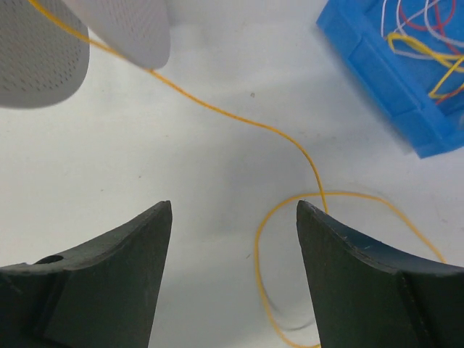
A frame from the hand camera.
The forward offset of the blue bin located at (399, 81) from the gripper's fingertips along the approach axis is 0.113 m.
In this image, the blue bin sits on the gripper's right.
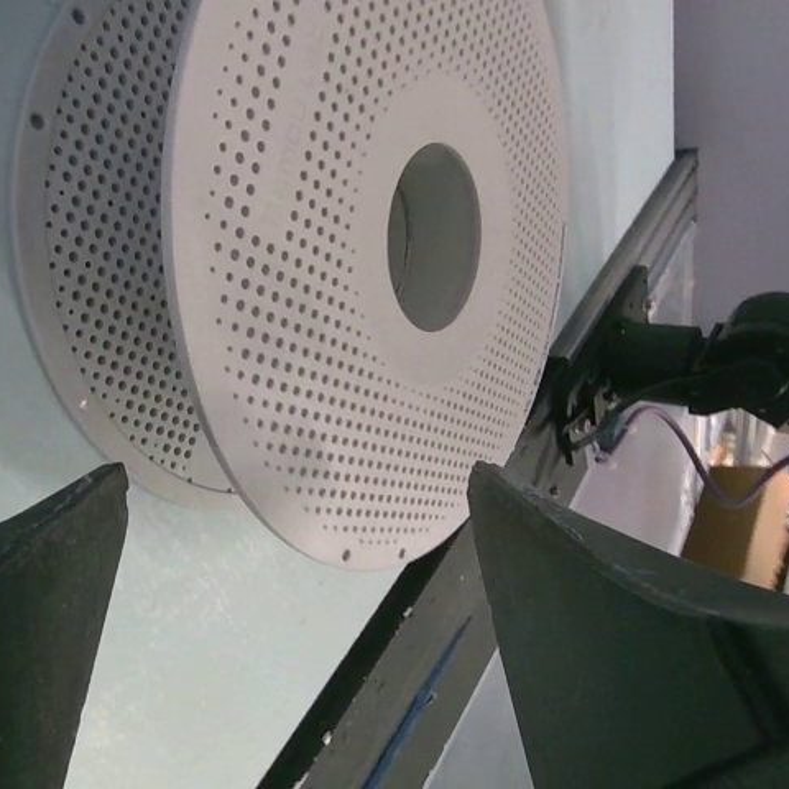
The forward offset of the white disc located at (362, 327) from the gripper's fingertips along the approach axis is 0.039 m.
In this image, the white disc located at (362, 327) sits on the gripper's right.
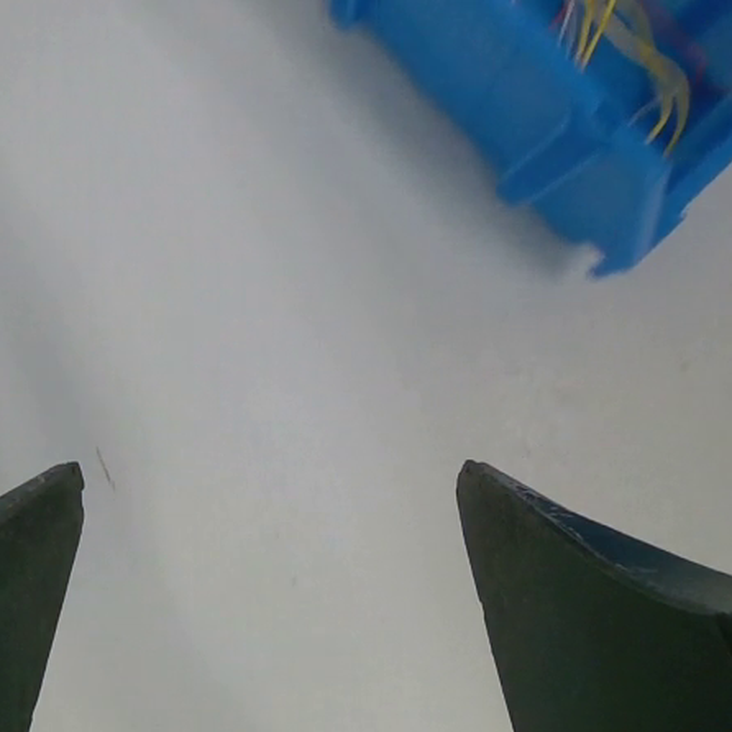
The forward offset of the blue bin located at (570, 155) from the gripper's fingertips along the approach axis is 0.180 m.
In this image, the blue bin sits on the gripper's right.
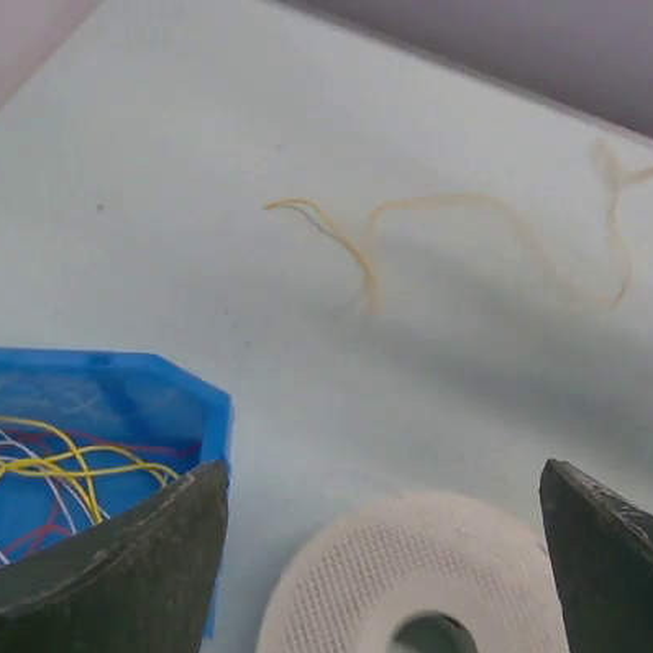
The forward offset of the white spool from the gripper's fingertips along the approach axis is 0.093 m.
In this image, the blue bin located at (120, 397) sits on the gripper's left.
